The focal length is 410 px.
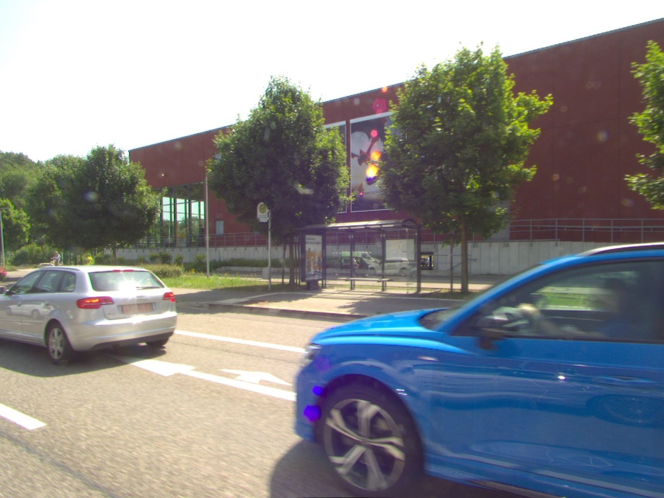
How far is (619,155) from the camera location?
2043cm

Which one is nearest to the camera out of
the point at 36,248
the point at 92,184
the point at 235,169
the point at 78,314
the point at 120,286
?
the point at 78,314

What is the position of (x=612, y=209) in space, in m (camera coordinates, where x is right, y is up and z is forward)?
(14.40, 1.94, 20.56)

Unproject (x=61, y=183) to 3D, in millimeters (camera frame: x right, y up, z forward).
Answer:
(-18853, 4363, 29026)

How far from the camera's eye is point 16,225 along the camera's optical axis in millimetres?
47617

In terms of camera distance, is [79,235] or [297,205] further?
[79,235]

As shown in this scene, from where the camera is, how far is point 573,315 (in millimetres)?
3324

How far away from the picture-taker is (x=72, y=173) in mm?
25538

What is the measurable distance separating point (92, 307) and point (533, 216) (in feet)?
73.6

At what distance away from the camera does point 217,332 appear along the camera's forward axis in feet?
28.9

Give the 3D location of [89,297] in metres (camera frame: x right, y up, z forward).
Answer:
(-3.49, -0.67, 5.96)

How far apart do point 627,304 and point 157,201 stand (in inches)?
1185

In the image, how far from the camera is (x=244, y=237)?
3529cm

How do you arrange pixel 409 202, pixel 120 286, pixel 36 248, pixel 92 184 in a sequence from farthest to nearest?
pixel 36 248
pixel 92 184
pixel 409 202
pixel 120 286

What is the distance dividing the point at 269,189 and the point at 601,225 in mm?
17135

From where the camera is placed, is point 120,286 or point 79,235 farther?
point 79,235

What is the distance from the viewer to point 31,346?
727 centimetres

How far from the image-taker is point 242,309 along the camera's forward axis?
485 inches

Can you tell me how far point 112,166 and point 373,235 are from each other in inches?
674

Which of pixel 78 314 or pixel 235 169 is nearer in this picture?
pixel 78 314

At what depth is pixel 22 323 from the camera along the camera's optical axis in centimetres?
668

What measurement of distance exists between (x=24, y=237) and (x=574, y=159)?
2116 inches

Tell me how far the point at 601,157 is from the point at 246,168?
1804 centimetres
